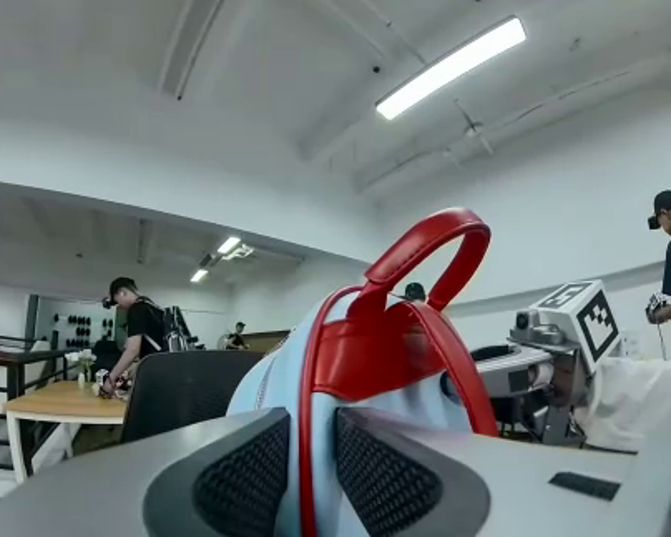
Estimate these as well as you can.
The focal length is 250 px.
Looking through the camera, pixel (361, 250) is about 3.20 meters away.
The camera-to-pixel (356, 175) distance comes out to 3.44 meters.
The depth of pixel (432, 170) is 3.00 meters.
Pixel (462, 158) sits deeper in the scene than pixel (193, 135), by 0.74 meters.
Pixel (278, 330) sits 5.06 meters from the camera.
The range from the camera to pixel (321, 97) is 2.30 meters.
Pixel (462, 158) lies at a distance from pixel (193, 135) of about 2.91 meters.
